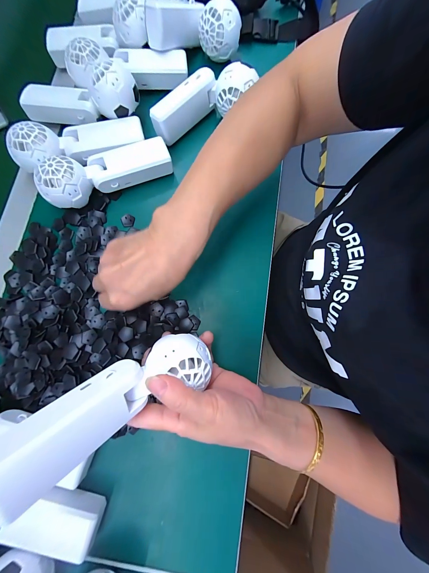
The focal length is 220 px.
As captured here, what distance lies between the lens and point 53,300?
0.919 feet

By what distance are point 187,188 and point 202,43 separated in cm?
31.1

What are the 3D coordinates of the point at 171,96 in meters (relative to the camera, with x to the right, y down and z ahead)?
(-0.059, -0.259, 0.301)

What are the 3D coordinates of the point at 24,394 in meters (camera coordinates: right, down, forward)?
(-0.219, 0.124, 0.255)

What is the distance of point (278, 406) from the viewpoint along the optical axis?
0.727ft

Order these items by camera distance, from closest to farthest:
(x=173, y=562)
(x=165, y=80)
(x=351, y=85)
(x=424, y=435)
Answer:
(x=424, y=435) → (x=351, y=85) → (x=173, y=562) → (x=165, y=80)

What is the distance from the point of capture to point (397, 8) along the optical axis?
0.149 m

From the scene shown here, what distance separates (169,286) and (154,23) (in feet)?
1.207

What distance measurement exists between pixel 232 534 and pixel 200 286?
0.315 m

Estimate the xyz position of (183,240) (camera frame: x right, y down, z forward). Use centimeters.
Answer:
(-2.9, -4.2, 20.4)

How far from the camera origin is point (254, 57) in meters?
0.386

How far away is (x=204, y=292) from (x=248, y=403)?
14.6 cm

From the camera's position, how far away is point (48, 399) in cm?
25.8

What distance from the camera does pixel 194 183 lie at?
20.8cm

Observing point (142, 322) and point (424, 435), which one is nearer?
point (424, 435)

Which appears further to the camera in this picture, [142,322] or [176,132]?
[176,132]

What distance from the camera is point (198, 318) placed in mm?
289

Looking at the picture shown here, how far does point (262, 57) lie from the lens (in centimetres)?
38.9

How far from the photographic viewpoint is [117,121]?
309 millimetres

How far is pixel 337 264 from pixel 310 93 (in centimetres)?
15.7

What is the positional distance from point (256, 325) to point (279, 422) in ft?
0.394

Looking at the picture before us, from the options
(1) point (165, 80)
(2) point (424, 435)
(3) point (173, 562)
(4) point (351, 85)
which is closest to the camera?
(2) point (424, 435)

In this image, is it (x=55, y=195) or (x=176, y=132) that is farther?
(x=176, y=132)
